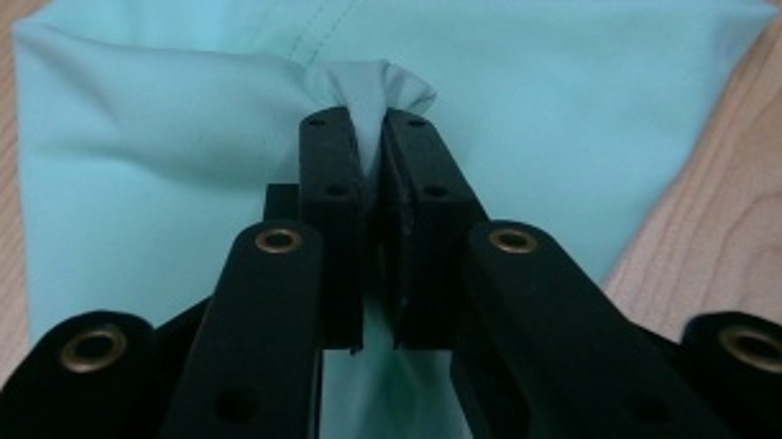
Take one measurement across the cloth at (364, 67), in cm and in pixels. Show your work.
Actual size ≈ 19.9 cm
Edges: (19, 102), (764, 27)
Size in the image = √((764 - 19)² + (102 - 27)²) = 749 px
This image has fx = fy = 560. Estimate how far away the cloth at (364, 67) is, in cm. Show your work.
Distance = focal length × actual size / size in the image = 560 × 19.9 / 749 = 14.9 cm
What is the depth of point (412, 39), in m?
0.146
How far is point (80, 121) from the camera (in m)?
0.142
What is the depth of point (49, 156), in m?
0.141
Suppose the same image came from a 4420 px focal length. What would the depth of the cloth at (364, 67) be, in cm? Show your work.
Distance = focal length × actual size / size in the image = 4420 × 19.9 / 749 = 117.4 cm
